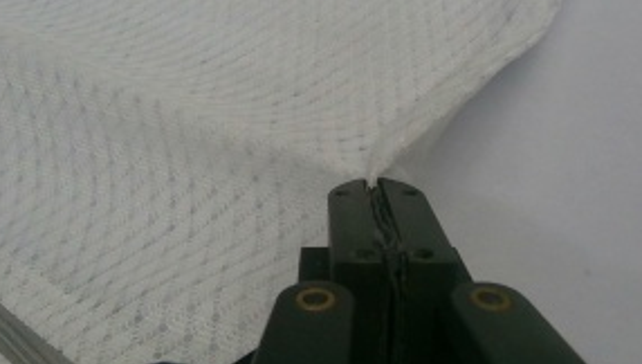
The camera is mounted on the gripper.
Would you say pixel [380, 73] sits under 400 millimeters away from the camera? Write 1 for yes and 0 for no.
1
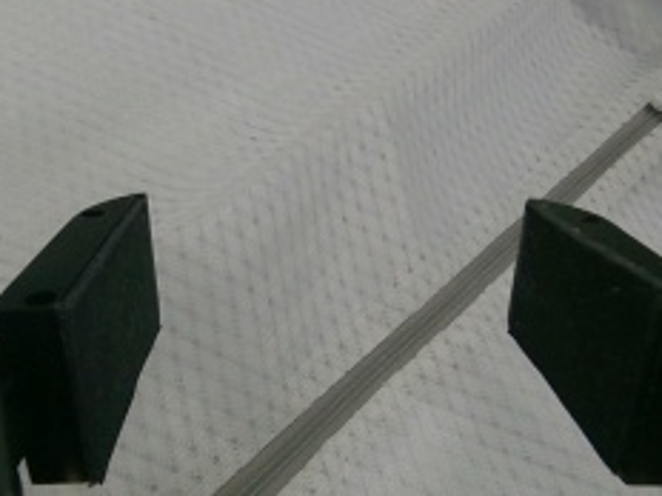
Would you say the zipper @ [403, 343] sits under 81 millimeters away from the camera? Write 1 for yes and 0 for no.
0
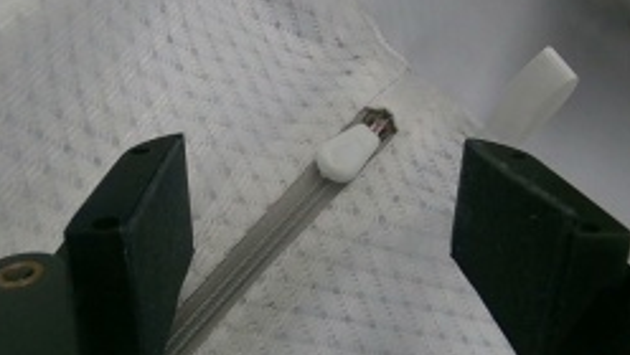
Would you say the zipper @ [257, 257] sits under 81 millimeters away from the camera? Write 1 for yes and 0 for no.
0
